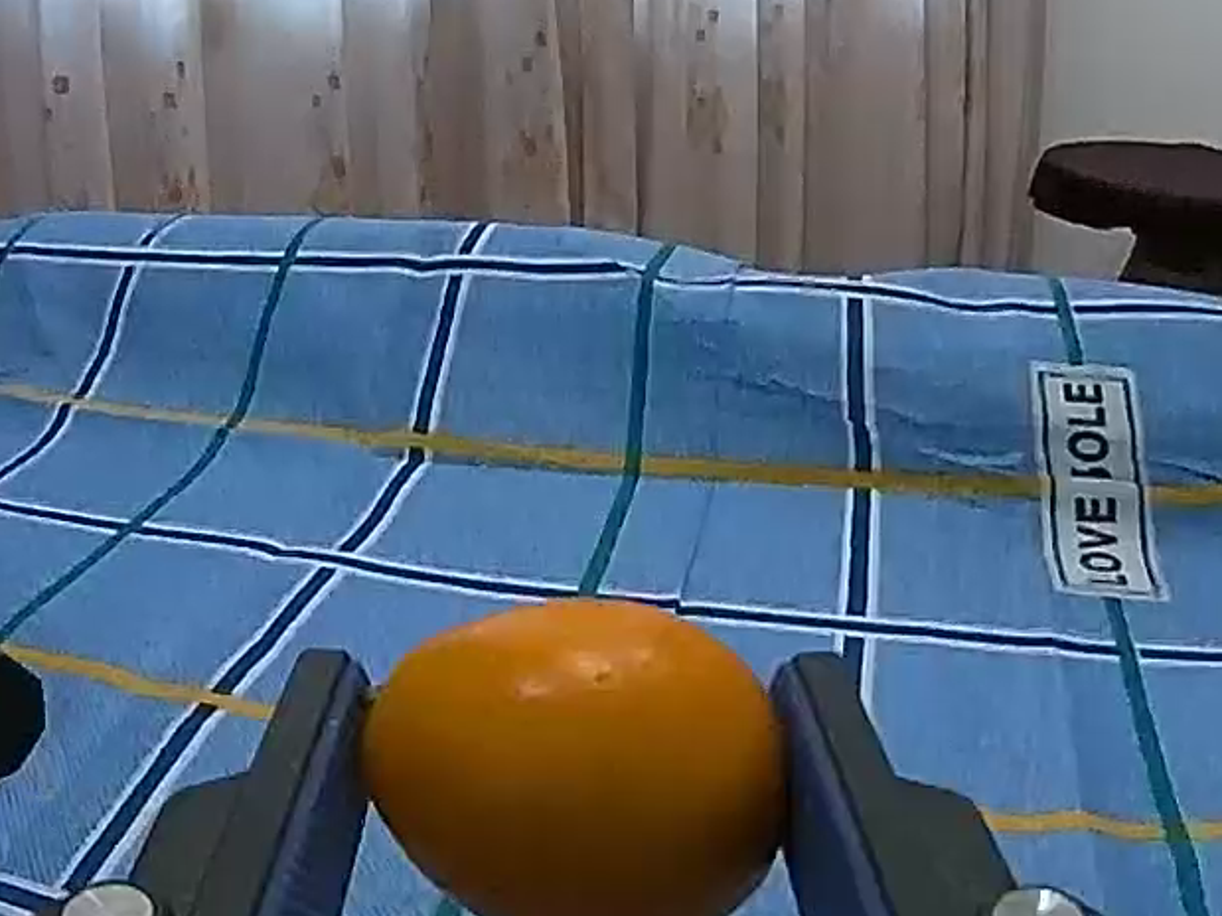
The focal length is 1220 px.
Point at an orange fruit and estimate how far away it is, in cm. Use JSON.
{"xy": [585, 770], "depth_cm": 10.0}
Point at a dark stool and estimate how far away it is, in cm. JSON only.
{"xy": [1221, 218], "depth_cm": 174.2}
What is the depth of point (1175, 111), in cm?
222.7
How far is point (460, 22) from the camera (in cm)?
149.6
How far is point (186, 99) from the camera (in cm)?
127.5
